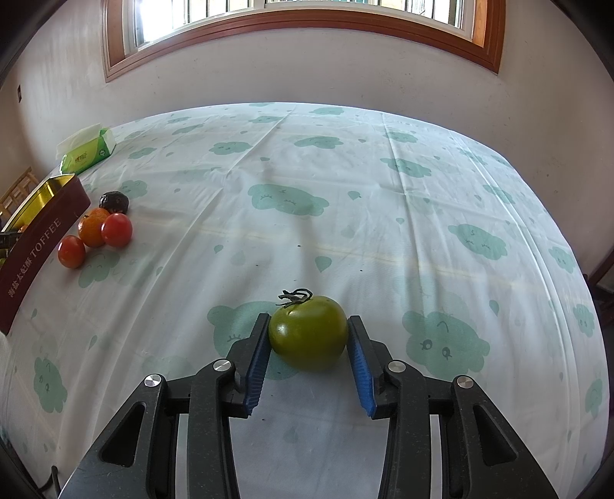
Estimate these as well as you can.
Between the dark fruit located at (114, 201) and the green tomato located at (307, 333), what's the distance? 22.7 centimetres
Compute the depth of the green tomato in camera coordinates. 9.6 centimetres
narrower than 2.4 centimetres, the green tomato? no
